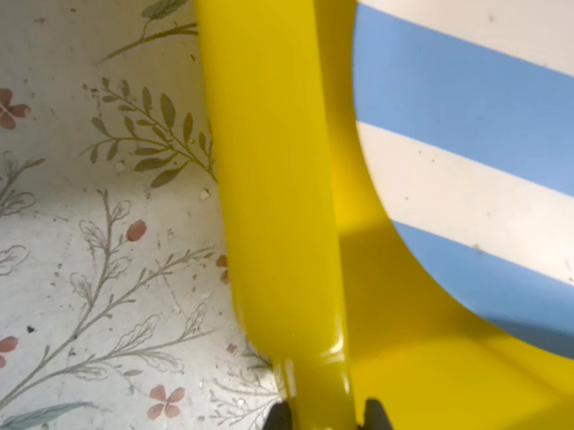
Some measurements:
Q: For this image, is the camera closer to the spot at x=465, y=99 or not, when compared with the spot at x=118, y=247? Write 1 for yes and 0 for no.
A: 1
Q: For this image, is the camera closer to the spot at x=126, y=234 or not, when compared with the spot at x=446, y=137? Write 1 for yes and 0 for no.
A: 0
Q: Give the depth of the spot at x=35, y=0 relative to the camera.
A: The spot at x=35, y=0 sits about 14.5 centimeters away.
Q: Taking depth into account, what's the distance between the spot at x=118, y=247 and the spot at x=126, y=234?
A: Somewhere around 0.5 centimeters.
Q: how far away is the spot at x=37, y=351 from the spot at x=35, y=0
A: Close to 11.2 centimeters.
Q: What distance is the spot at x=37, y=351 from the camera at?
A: The depth is 16.2 centimeters.
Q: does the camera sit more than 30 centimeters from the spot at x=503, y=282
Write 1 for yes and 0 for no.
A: 0
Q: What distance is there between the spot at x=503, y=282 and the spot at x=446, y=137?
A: 5.1 centimeters or so.
